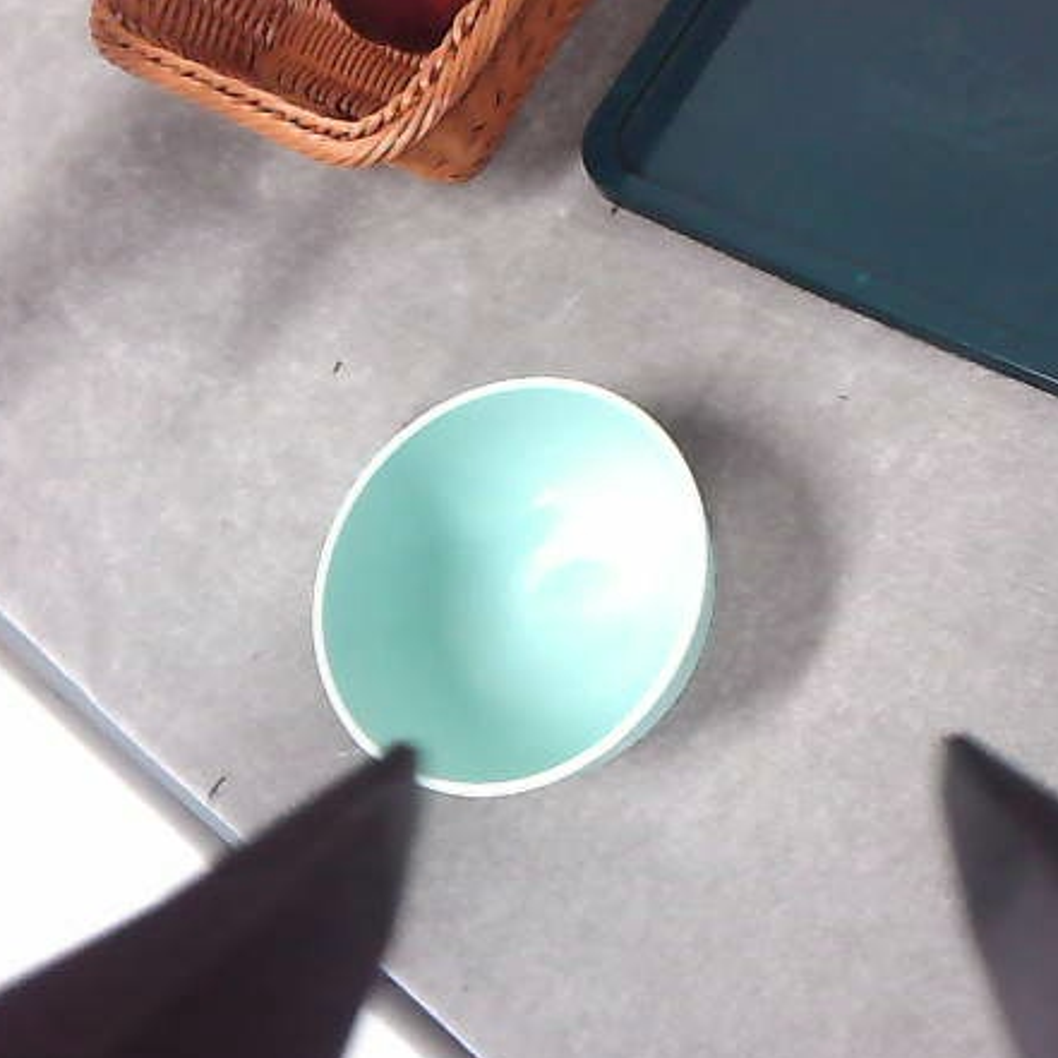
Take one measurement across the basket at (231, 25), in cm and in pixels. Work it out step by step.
Real span ≈ 16.9 cm
Opposite edges: (111, 59), (545, 59)
Span in the image = 545 - 111 = 434 px
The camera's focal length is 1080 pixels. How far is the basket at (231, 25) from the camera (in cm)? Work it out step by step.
Distance = focal length * real span / span in the image = 1080 * 16.9 / 434 = 42.1 cm
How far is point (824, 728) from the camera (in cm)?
31.4
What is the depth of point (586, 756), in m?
0.245
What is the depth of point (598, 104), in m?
0.414
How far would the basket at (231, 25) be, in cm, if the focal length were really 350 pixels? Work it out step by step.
Distance = focal length * real span / span in the image = 350 * 16.9 / 434 = 13.6 cm
